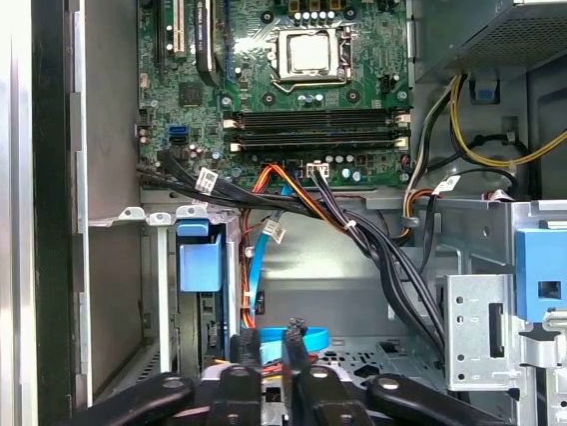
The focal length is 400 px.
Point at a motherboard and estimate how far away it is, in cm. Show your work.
Pixel: (273, 46)
Edges: (139, 67), (406, 67)
Size in the image = 406 - 139 = 267 px
True size ≈ 24.3 cm
Distance from the camera = focal length · true size / size in the image = 400 · 24.3 / 267 = 36.4 cm
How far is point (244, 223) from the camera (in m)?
0.303
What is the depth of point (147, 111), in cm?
35.6
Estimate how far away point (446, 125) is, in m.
0.353
